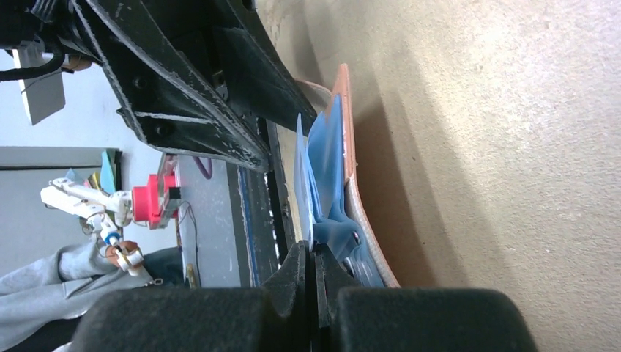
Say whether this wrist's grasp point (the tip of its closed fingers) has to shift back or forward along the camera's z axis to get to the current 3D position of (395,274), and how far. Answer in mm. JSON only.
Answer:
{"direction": "forward", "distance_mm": 20}

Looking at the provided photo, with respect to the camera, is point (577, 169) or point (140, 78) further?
point (140, 78)

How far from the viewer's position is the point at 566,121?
9.9cm

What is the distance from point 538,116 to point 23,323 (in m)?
1.428

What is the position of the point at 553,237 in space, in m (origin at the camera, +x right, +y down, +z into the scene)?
(0.078, 0.019, 0.103)

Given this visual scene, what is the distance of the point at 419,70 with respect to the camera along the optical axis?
0.148m

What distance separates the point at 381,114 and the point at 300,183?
0.200 feet

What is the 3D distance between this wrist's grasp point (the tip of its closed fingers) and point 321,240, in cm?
2.3

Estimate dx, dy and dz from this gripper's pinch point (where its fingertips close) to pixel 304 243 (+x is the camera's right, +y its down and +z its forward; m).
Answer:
(-0.003, -0.008, -0.008)

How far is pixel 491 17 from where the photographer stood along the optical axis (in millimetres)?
117

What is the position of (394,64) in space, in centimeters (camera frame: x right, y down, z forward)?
(4.0, -5.8, 16.1)

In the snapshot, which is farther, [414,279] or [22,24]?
[22,24]

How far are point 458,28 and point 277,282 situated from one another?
0.397 ft

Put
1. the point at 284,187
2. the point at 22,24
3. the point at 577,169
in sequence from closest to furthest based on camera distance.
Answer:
the point at 577,169
the point at 22,24
the point at 284,187

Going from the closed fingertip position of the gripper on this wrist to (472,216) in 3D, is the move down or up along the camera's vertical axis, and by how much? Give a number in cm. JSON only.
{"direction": "up", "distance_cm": 2.1}

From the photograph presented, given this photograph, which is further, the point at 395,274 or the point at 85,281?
the point at 85,281

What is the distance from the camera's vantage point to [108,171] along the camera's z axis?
93.34 inches

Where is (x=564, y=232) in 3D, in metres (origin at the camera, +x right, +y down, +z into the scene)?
(0.079, 0.017, 0.100)

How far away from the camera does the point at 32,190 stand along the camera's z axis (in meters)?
2.295

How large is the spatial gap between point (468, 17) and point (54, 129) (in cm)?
296.0

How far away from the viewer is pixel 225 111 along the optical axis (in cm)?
15.8

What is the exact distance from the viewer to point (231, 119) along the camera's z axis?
0.523 ft

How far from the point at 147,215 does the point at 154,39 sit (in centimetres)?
96.5

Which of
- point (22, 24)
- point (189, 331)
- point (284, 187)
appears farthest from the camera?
point (284, 187)

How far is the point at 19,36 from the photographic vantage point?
0.597 feet

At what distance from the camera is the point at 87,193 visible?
0.999 metres

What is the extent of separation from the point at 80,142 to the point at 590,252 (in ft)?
9.683
